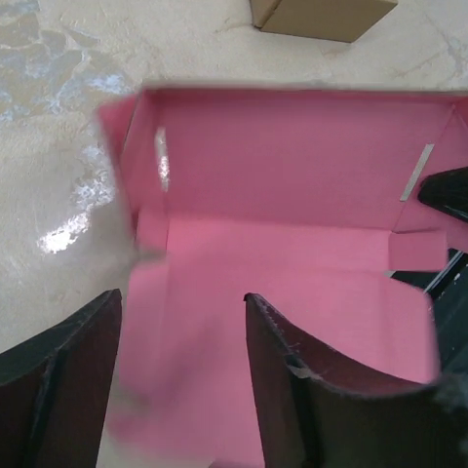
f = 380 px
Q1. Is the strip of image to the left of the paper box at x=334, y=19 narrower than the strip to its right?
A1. no

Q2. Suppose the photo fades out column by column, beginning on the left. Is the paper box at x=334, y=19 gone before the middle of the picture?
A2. no

